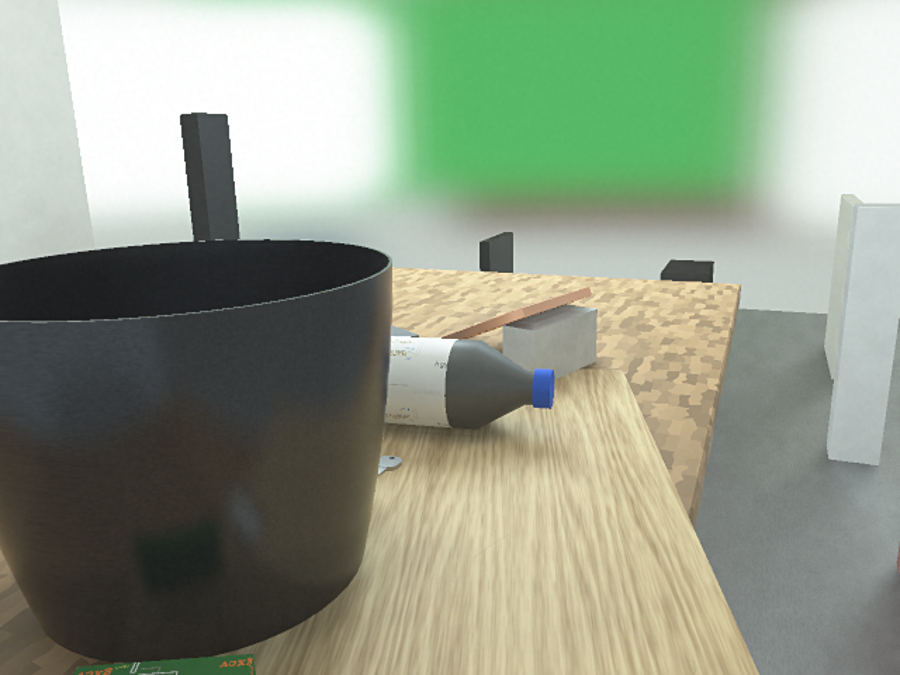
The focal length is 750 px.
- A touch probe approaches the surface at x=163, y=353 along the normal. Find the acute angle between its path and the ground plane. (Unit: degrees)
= 2
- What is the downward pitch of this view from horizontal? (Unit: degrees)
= 15
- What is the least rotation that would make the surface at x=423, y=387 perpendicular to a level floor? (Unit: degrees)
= 12
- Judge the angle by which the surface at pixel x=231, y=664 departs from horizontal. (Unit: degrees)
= 0
